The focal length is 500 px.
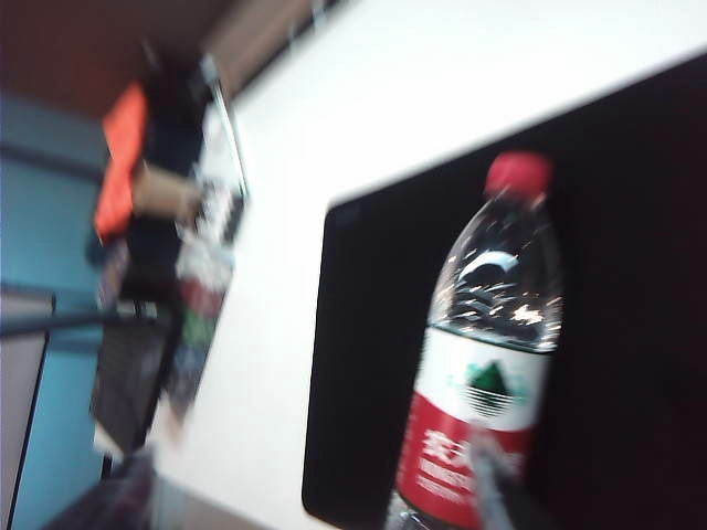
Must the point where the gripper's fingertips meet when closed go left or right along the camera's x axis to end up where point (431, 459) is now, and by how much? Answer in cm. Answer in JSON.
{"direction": "right", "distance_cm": 4.3}

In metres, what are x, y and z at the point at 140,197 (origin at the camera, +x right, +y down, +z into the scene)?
(-0.342, -0.104, 0.787)

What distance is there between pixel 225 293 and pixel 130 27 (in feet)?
1.556

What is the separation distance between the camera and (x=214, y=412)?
60.5 centimetres

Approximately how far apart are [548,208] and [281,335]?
0.312m

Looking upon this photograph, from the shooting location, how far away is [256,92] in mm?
743

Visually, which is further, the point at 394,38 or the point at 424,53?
the point at 394,38

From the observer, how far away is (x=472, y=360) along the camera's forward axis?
0.244 m

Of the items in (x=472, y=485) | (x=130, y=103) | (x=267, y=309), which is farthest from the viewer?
(x=130, y=103)

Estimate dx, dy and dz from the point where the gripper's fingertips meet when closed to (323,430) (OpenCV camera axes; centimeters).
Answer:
(-2.2, 10.3, 32.8)

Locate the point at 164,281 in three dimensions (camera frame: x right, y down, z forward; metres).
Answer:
(-0.270, 0.024, 0.696)

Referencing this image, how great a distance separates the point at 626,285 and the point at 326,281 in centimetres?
27.3

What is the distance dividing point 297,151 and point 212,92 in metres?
0.360

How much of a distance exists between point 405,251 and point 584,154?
5.77 inches

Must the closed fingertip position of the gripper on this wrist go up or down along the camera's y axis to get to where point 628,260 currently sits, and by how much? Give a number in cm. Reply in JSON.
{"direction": "up", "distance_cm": 3.9}

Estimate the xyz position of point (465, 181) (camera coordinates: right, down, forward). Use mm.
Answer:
(76, -58, 359)

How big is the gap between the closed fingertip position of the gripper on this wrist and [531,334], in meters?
0.174

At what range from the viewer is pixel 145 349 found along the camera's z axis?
2.132 ft

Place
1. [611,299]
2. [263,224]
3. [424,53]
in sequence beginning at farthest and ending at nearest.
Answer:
[263,224] > [424,53] > [611,299]

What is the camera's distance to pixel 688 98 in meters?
0.252

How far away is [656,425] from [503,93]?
9.23 inches

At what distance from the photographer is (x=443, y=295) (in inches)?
10.73

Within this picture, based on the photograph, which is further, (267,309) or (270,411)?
(267,309)

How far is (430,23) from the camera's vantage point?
447 mm

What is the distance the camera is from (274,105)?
2.225ft

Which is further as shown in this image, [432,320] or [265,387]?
[265,387]

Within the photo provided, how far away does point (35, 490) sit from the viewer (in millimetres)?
1489
